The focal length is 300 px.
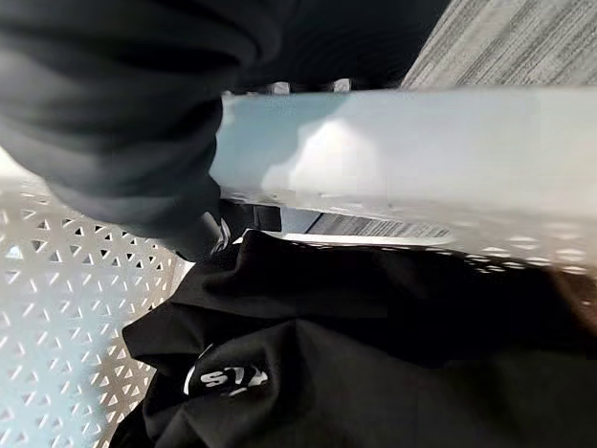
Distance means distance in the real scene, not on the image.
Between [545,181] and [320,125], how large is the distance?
4.8 cm

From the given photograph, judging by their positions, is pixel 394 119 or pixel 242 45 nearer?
pixel 242 45

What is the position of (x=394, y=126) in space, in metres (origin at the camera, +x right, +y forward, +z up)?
(0.022, 0.073, 0.023)

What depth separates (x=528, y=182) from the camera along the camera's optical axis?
0.212ft

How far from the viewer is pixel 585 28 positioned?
0.55m

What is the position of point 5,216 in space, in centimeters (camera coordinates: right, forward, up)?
(-14.6, 14.2, 0.4)

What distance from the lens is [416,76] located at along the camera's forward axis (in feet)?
2.52

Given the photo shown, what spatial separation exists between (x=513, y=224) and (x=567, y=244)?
15 millimetres

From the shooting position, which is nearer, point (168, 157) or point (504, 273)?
point (168, 157)

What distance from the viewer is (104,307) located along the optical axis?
0.19 meters

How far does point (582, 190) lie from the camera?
0.06m

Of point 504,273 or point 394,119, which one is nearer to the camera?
point 394,119

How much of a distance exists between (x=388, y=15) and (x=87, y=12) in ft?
0.18

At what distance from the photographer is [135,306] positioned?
0.21 m

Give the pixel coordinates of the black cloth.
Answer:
(371, 376)

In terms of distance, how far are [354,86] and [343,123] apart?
1.6 centimetres

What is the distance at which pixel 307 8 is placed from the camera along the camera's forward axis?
0.06m

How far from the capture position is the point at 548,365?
0.08 metres
